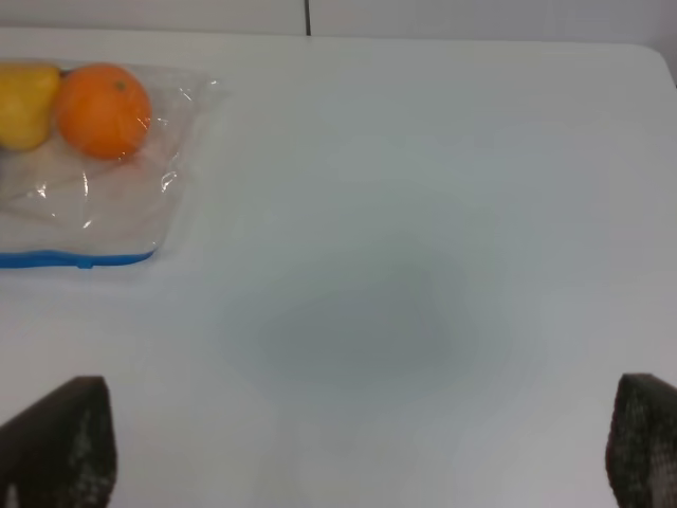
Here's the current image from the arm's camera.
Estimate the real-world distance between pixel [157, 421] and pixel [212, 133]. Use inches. about 10.9 inches
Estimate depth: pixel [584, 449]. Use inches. about 14.2 inches
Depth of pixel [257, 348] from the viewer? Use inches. about 16.3 inches
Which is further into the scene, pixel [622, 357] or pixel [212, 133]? pixel [212, 133]
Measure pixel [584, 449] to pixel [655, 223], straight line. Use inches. about 7.8 inches
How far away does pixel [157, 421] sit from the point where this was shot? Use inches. about 15.1 inches
